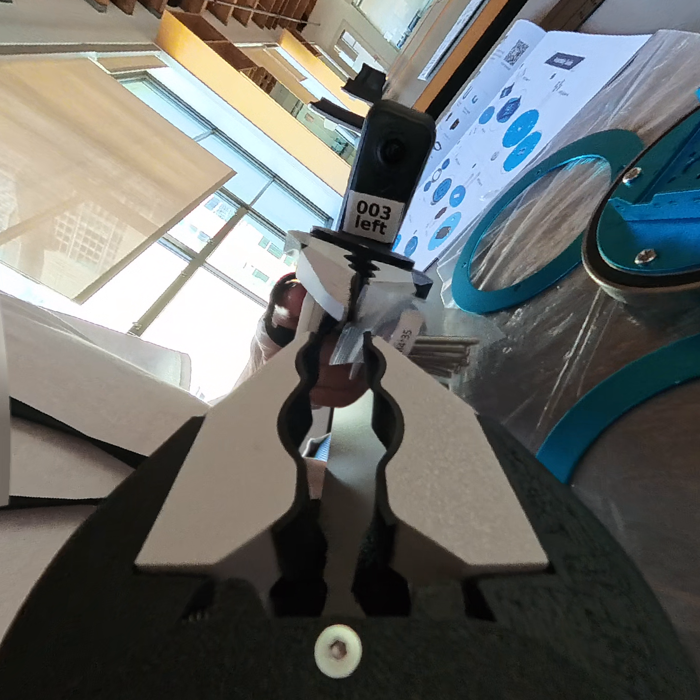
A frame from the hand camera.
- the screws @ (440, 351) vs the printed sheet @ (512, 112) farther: The printed sheet.
